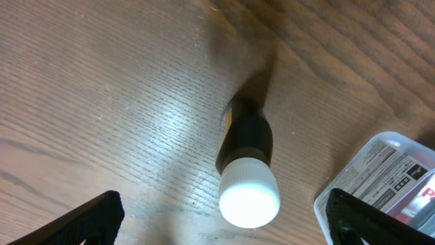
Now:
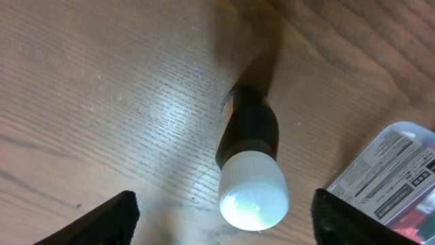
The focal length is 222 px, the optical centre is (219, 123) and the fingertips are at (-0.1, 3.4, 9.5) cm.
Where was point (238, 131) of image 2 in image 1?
[236, 139]
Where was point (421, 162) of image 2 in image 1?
[402, 169]
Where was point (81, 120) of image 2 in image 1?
[90, 128]
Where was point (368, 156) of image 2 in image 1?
[357, 163]
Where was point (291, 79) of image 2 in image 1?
[285, 92]
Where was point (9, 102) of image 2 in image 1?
[22, 111]
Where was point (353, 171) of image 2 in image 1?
[344, 177]
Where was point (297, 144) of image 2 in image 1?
[291, 152]
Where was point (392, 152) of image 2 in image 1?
[378, 159]
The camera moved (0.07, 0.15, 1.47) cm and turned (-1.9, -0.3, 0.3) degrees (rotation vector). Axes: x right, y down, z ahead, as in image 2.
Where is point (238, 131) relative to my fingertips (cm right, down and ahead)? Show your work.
Match in image 1: (236, 139)
Lens distortion: small
With the camera's turn undone = (236, 139) rotated by (1.9, 0.3, -0.3) degrees = (237, 132)
Disparity in x = 237 − 238 = -1 px, too small to triangulate
Estimated depth ≈ 11.9 cm
Right of the camera = (x − centre x) × depth / focal length = (238 − 219) × 11.9 / 222 = 1.0 cm
Down from the camera = (y − centre y) × depth / focal length = (131 − 123) × 11.9 / 222 = 0.4 cm
Offset = (right, down, depth) − fingertips = (1.0, 0.4, 11.9) − (-0.1, 3.4, 9.5) = (1.1, -3.0, 2.4) cm
Is that point where the fingertips would close? no
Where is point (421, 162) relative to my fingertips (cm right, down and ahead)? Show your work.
Match in image 1: (402, 169)
Lens distortion: small
With the camera's turn undone = (402, 169) rotated by (1.9, 0.3, -0.3) degrees = (403, 161)
Disparity in x = 403 − 421 = -18 px
Pixels from centre = 403 − 219 = 184 px
Depth = (focal length × move right − pixels from centre × move ahead) / disparity = (222 × 0.07 − 184 × 1.47) / (-18) = (15.54 − 270.48) / (-18) = -254.94 / (-18) = 14.2 cm
Right of the camera ≈ 13.1 cm
Down from the camera ≈ 2.6 cm
Offset = (right, down, depth) − fingertips = (13.1, 2.6, 14.2) − (-0.1, 3.4, 9.5) = (13.2, -0.8, 4.7) cm
Is that point where the fingertips would close? no
